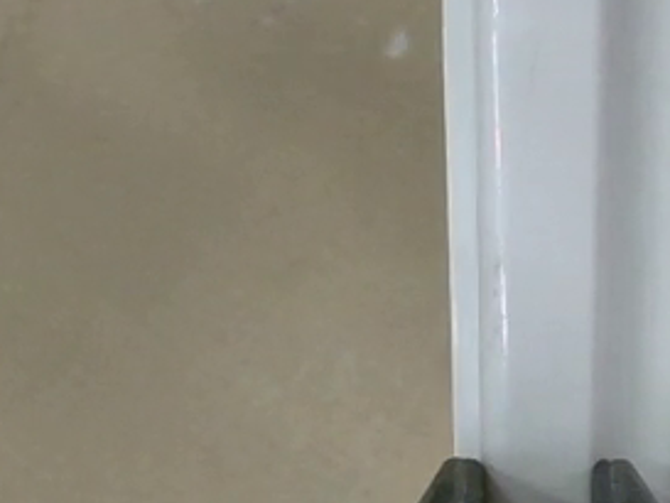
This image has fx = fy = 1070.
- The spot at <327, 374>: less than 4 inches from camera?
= No.
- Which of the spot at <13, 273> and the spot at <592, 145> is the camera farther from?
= spot at <13, 273>
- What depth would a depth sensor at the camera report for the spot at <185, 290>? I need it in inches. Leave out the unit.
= 10.8
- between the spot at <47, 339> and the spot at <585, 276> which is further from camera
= spot at <47, 339>
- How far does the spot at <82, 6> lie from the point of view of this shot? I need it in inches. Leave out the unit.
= 11.3
